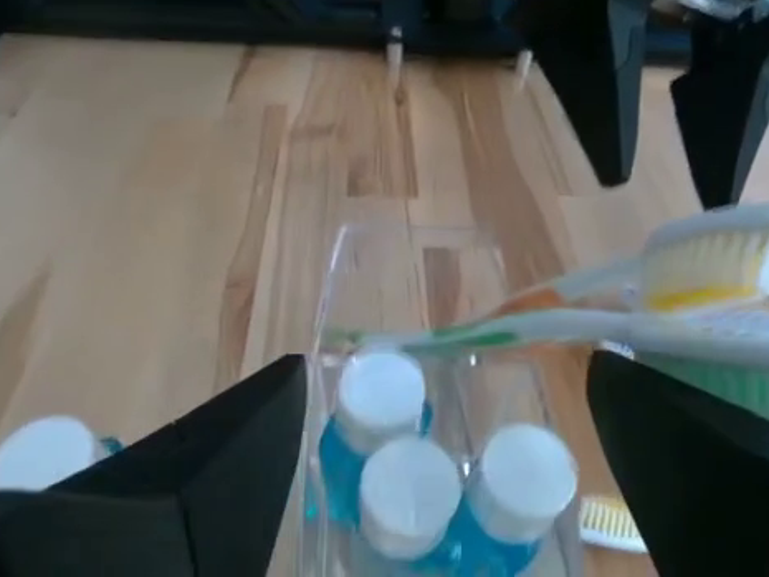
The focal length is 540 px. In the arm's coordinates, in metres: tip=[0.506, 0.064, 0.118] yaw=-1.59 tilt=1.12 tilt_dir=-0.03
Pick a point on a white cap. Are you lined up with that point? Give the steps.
White cap: pixel (412, 485)
Going straight down, the gripper lands at: (423, 556)
Gap right in the image ≈ -0.008 m
Gap up in the image ≈ -0.013 m (as if seen from straight overhead; perspective puts the point's pixel above the landing spot)
Image right, in the arm's axes = (cos(yaw), sin(yaw)) = (cos(-1.59), sin(-1.59)) = (-0.019, -1.000)
Image up, in the arm's axes = (-sin(yaw), cos(yaw)) = (1.000, -0.019)
Move = gap right × image right + gap up × image up = -0.008 × (-0.019, -1.000) + (-0.013) × (1.000, -0.019) = (-0.013, 0.008) m
New position = tip + move = (0.506, 0.064) + (-0.013, 0.008) = (0.493, 0.072) m
Length of the move = √((-0.013)² + 0.008²) = 0.015 m
Lined up (within 0.02 m)? 0.015 < 0.02, so yes
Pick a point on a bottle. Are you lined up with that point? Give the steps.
Bottle: pixel (379, 412)
Going straight down, the gripper lands at: (423, 556)
Gap right in the image ≈ -0.016 m
Gap up in the image ≈ 0.004 m
Image right, in the arm's axes = (cos(yaw), sin(yaw)) = (cos(-1.59), sin(-1.59)) = (-0.019, -1.000)
Image up, in the arm's axes = (-sin(yaw), cos(yaw)) = (1.000, -0.019)
Move = gap right × image right + gap up × image up = -0.016 × (-0.019, -1.000) + 0.004 × (1.000, -0.019) = (0.004, 0.016) m
New position = tip + move = (0.506, 0.064) + (0.004, 0.016) = (0.510, 0.080) m
Length of the move = √(0.004² + 0.016²) = 0.016 m
Lined up (within 0.02 m)? 0.016 < 0.02, so yes
